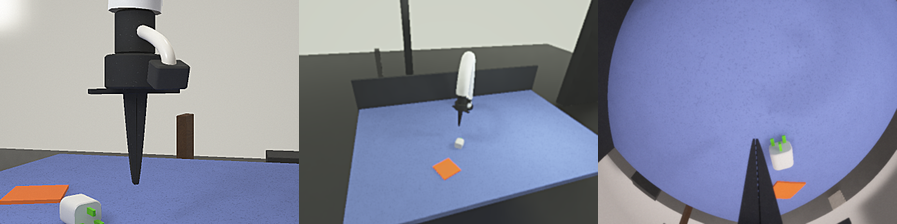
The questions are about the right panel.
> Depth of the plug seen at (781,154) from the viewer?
~7.1 in
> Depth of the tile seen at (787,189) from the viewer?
~10.7 in
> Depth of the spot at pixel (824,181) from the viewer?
~10.9 in
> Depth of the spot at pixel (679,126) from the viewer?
~8.3 in
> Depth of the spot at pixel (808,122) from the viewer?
~7.8 in
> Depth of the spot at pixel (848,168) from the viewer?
~10.2 in
